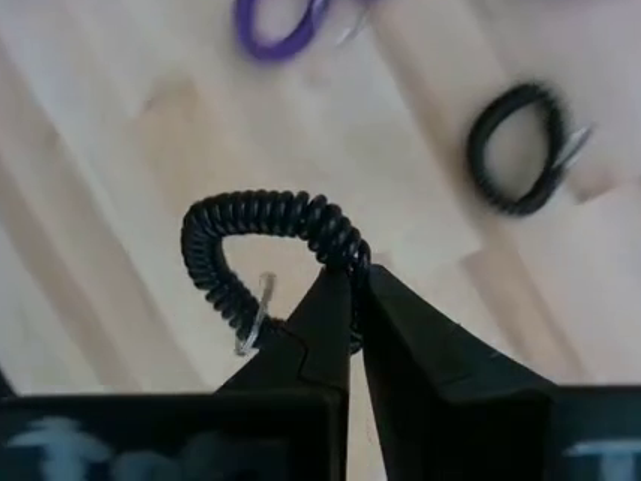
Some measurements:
Jaw opening for the black spring keychain @ (530, 93), in millimeters? Answer: Probably around 48 mm.
What depth does the camera see the black spring keychain @ (530, 93) at, in millimeters? Answer: It's 206 mm away.
